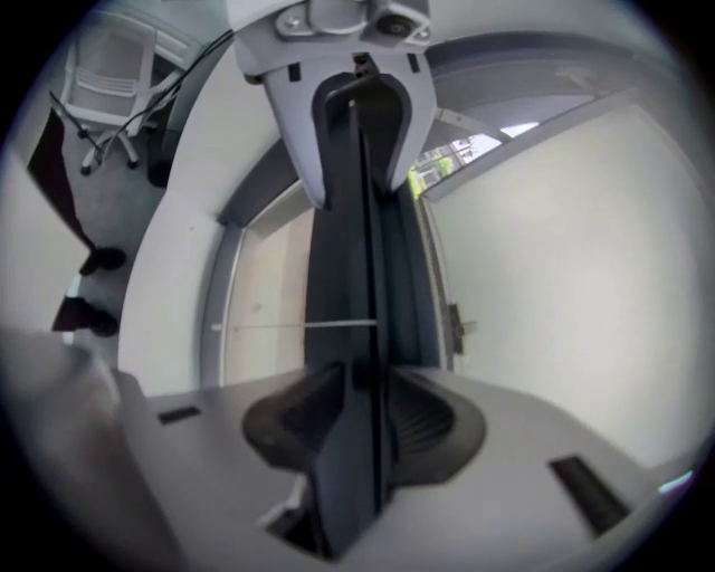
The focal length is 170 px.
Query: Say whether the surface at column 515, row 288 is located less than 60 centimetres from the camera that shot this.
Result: Yes
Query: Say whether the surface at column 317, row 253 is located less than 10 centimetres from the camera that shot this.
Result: No
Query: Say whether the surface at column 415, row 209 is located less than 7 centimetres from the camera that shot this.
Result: No
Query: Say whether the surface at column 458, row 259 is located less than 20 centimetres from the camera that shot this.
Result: No
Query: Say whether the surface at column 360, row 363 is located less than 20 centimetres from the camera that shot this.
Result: Yes
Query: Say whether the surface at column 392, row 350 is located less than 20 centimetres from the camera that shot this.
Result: Yes
